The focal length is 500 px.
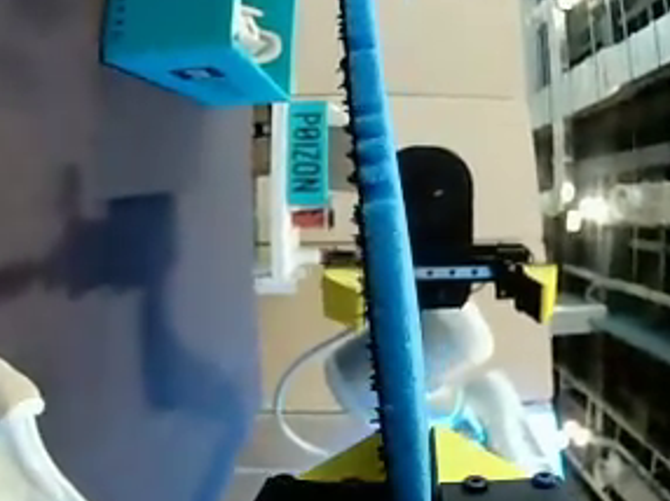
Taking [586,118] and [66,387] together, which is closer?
[66,387]

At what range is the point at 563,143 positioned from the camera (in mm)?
7258

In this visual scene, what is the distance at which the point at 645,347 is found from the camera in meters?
5.19

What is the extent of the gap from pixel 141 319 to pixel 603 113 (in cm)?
748.0

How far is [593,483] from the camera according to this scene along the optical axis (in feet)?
19.87

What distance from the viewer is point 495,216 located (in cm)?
236.4

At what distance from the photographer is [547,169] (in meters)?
7.43

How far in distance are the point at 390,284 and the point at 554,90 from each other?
837.7 cm

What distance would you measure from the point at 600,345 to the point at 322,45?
610.6 cm

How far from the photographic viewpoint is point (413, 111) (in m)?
2.44

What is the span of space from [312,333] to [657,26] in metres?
5.66

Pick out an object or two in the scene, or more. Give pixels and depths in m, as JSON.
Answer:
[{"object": "insole", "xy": [387, 298], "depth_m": 0.076}]

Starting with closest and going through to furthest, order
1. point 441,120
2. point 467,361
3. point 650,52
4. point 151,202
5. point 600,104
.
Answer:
point 467,361, point 151,202, point 441,120, point 650,52, point 600,104

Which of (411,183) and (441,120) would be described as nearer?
(411,183)

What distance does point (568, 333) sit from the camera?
262.07 inches

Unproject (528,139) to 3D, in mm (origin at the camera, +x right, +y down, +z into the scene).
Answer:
(994, -583, 2393)

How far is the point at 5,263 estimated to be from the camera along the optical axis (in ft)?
1.01

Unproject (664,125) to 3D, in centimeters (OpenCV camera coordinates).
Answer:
(411.6, -160.8, 512.9)
